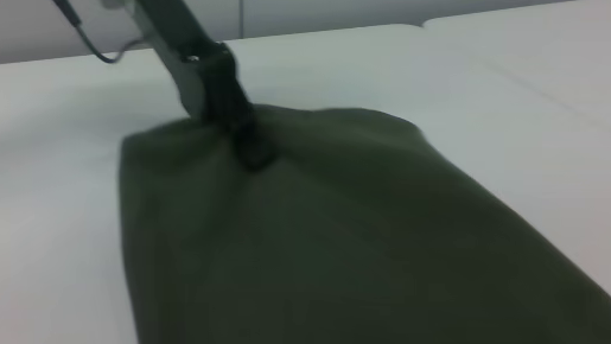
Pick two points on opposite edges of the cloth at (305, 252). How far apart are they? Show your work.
Physical span ≈ 25.5 cm
Edge pixels: (125, 252), (559, 252)
Span in pixels = 559 - 125 = 434 px
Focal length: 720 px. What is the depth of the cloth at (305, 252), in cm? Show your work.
Distance from the camera = focal length · physical span / span in pixels = 720 · 25.5 / 434 = 42.3 cm
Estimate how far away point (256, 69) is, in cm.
74.8
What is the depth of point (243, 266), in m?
0.416
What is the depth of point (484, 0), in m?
0.950
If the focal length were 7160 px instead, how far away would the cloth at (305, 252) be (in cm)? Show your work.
Distance from the camera = focal length · physical span / span in pixels = 7160 · 25.5 / 434 = 420.7 cm
